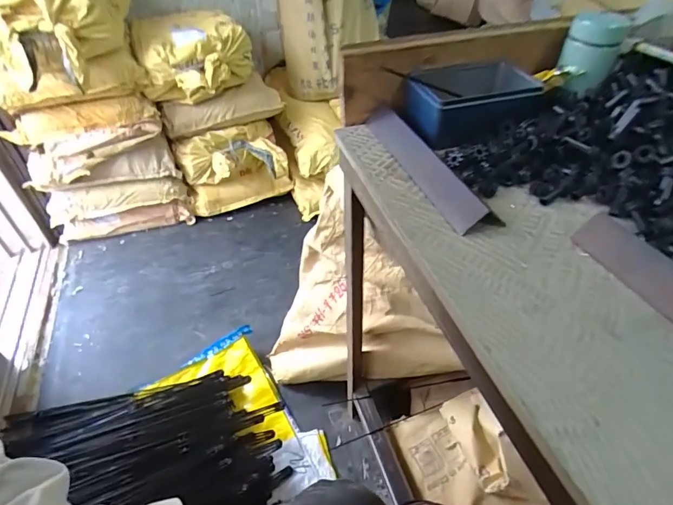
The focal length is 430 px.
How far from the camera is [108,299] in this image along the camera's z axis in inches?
57.78

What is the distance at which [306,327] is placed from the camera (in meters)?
1.05

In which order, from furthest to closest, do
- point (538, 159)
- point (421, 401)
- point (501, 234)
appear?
point (421, 401) → point (538, 159) → point (501, 234)

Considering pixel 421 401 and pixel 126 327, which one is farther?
pixel 126 327

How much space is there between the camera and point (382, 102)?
22.20 inches

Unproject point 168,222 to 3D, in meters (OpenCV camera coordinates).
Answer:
(-0.702, -0.123, 1.784)

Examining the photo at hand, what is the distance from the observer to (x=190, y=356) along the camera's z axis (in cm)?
127.1

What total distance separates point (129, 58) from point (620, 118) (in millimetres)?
1493

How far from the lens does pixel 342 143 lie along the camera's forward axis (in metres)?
0.54

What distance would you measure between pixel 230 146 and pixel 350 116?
1224mm

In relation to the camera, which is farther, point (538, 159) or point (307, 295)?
point (307, 295)

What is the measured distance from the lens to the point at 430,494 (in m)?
0.89

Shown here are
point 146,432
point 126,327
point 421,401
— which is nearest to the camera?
point 146,432

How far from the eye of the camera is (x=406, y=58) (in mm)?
539

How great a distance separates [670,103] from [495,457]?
2.295ft

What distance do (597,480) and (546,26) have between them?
0.54m

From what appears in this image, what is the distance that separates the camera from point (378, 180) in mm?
484

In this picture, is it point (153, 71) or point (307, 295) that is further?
point (153, 71)

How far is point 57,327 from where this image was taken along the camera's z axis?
1.35m

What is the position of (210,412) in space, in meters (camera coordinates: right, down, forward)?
(-0.309, 0.392, 1.052)

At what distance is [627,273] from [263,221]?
157.4cm

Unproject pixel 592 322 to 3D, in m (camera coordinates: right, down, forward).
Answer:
(0.199, 0.054, 0.332)

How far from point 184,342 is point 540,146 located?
1.19m
